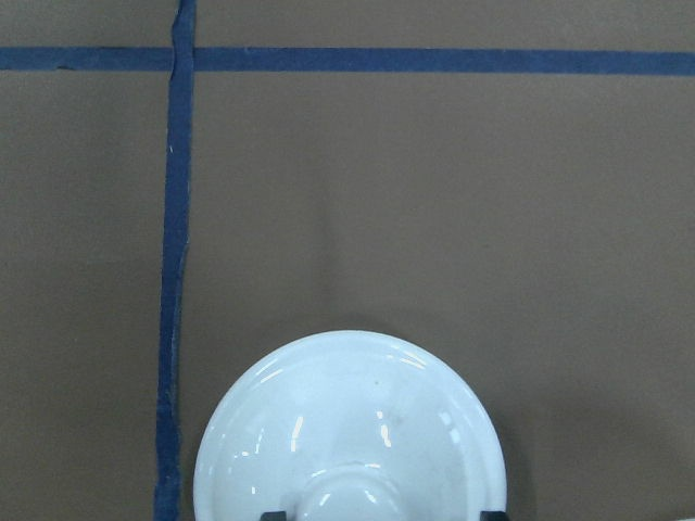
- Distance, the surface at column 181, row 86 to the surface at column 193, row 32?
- about 0.023 meters
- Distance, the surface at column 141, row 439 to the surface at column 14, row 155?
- about 0.120 meters
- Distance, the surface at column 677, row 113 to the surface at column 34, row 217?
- about 0.253 meters
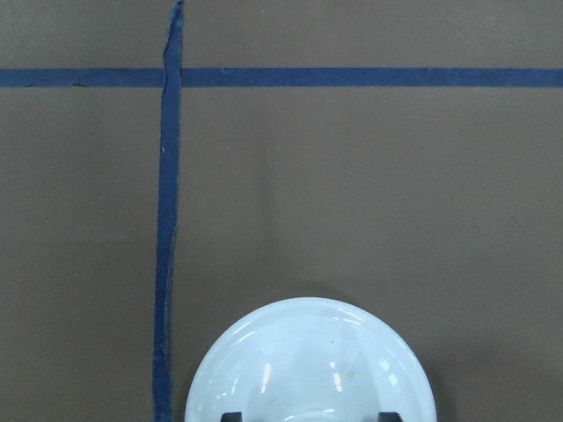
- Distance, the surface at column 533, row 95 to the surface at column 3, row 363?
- about 0.284 meters
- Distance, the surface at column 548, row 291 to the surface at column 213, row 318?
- about 0.157 meters
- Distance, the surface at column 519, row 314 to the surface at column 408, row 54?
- about 0.134 meters
